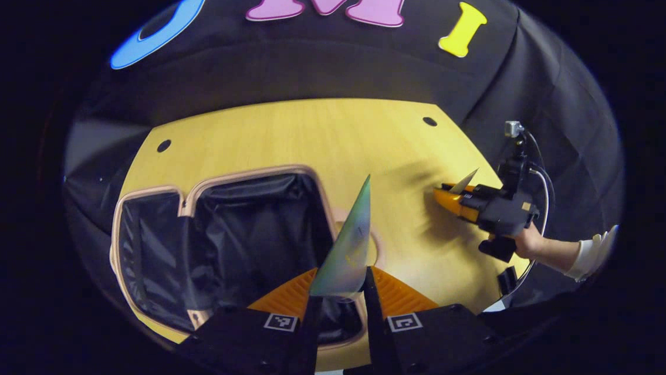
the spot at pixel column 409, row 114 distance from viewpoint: 552mm.
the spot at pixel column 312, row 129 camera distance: 456mm.
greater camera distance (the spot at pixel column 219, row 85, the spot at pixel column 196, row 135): The spot at pixel column 196, row 135.
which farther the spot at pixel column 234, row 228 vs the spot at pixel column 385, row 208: The spot at pixel column 385, row 208.
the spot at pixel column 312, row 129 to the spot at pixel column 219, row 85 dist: 294mm.
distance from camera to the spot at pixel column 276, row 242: 281mm.
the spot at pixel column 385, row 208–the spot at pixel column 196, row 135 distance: 529mm.
